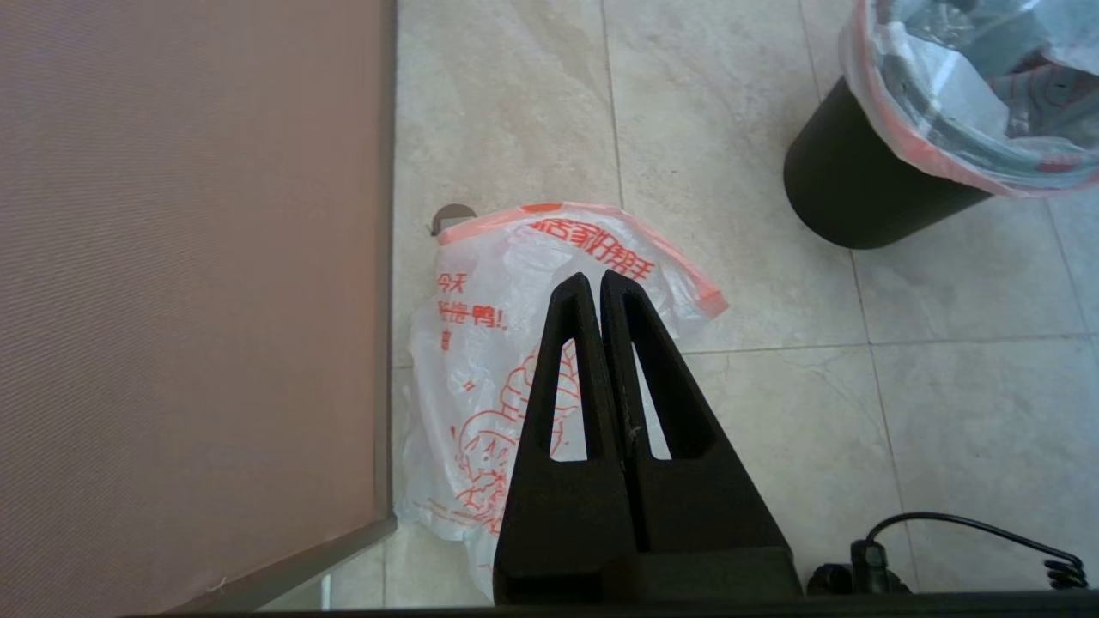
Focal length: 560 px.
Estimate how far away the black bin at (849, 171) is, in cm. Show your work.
Physical size: about 19.0 cm
Edges: (799, 131), (922, 229)
Size in the image = sqrt((922 - 799)^2 + (229 - 131)^2) = 157 px
Distance = focal length * physical size / size in the image = 560 * 19.0 / 157 = 67.8 cm
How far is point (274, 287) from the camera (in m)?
0.412
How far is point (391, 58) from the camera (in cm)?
74.1
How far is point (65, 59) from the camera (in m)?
0.249
